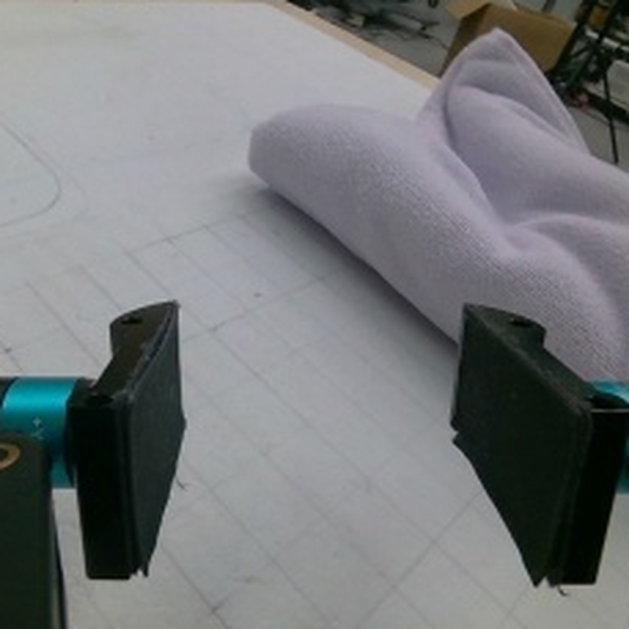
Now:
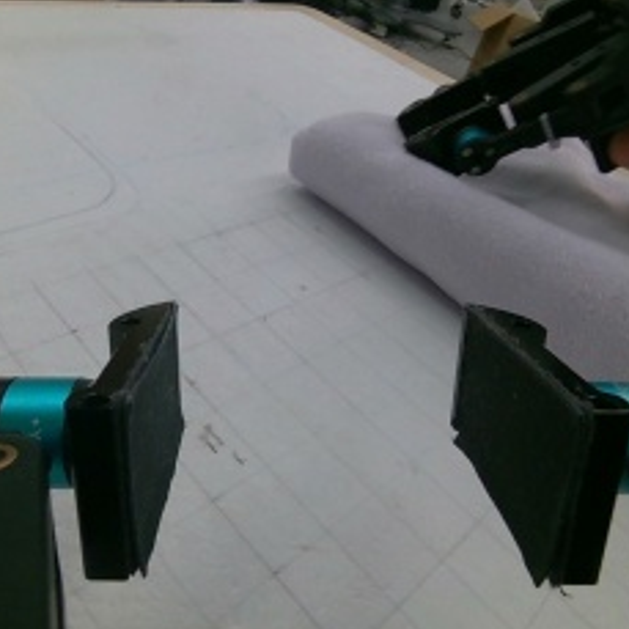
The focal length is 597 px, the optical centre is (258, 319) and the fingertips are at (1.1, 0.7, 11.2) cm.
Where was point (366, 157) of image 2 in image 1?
[335, 152]
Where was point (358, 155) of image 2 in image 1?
[326, 149]
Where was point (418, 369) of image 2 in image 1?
[375, 378]
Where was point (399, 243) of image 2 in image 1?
[358, 245]
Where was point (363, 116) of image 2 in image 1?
[332, 108]
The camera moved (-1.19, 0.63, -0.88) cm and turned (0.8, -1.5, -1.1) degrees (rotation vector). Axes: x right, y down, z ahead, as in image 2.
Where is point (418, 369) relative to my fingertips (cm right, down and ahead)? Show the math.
Match in image 1: (375, 378)
Lens distortion: small
Without the rotation = (375, 378) rotated by (-0.8, 1.5, 1.1) degrees = (390, 389)
Parallax in x = 390 - 418 = -28 px
Pixels from centre = 390 - 258 = 132 px
Depth = (focal length * move right - pixels from centre * move ahead) / parallax = (597 * (-1.19) - 132 * (-0.88)) / (-28) = (-710.43 - (-116.16)) / (-28) = -594.27 / (-28) = 21.2 cm
Right of the camera = (x - centre x) * depth / focal length = (418 - 258) * 21.2 / 597 = 5.7 cm
Down from the camera = (y - centre y) * depth / focal length = (369 - 319) * 21.2 / 597 = 1.8 cm
Offset = (right, down, depth) - fingertips = (5.7, 1.8, 21.2) - (1.1, 0.7, 11.2) = (4.6, 1.1, 10.0) cm
Between the fingers? no
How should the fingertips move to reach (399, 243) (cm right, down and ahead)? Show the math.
Match in image 1: (358, 245)
Lens distortion: small
Without the rotation = (358, 245) rotated by (-0.8, 1.5, 1.1) degrees = (375, 255)
Parallax in x = 375 - 399 = -24 px
Pixels from centre = 375 - 258 = 117 px
Depth = (focal length * move right - pixels from centre * move ahead) / parallax = (597 * (-1.19) - 117 * (-0.88)) / (-24) = (-710.43 - (-102.96)) / (-24) = -607.47 / (-24) = 25.3 cm
Right of the camera = (x - centre x) * depth / focal length = (399 - 258) * 25.3 / 597 = 6.0 cm
Down from the camera = (y - centre y) * depth / focal length = (243 - 319) * 25.3 / 597 = -3.2 cm
Offset = (right, down, depth) - fingertips = (6.0, -3.2, 25.3) - (1.1, 0.7, 11.2) = (4.9, -3.9, 14.1) cm
Between the fingers? no
